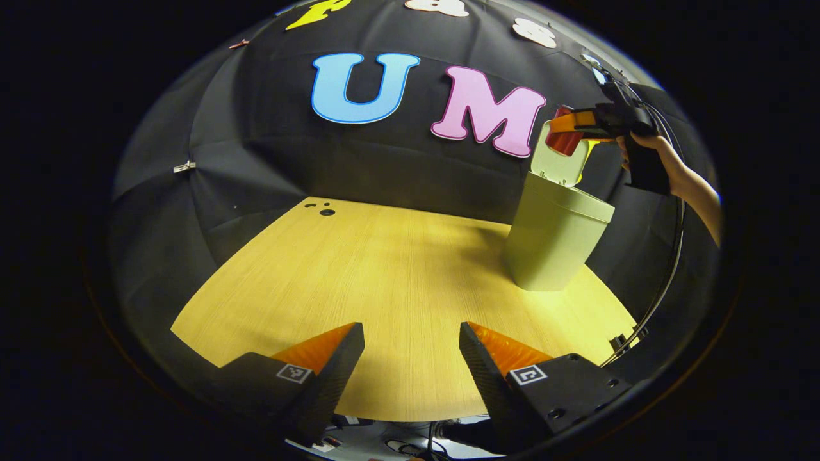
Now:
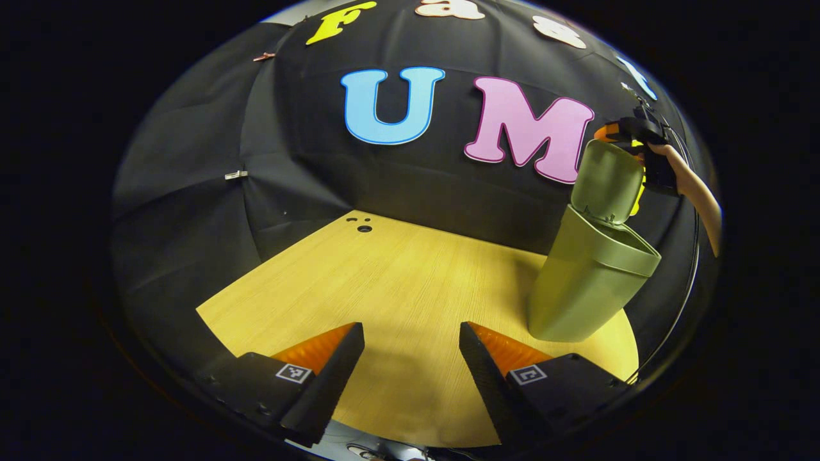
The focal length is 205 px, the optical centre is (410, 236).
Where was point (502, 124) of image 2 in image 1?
[467, 106]
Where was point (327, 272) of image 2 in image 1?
[305, 259]
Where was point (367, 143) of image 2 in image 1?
[333, 123]
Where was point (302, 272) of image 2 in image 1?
[277, 263]
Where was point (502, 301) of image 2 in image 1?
[481, 266]
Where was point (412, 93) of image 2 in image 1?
[386, 76]
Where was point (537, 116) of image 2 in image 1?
[497, 101]
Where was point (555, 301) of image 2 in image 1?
[539, 250]
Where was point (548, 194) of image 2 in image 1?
[505, 167]
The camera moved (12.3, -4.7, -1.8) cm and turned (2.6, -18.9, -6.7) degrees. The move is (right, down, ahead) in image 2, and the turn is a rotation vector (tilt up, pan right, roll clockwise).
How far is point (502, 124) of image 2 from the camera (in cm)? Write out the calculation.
Match in image 1: (467, 106)
Lens distortion: too large to triangulate
Depth by eye: about 43.4 cm
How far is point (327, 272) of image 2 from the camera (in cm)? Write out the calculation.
Match in image 1: (305, 259)
Lens distortion: too large to triangulate
Depth by eye: about 50.9 cm
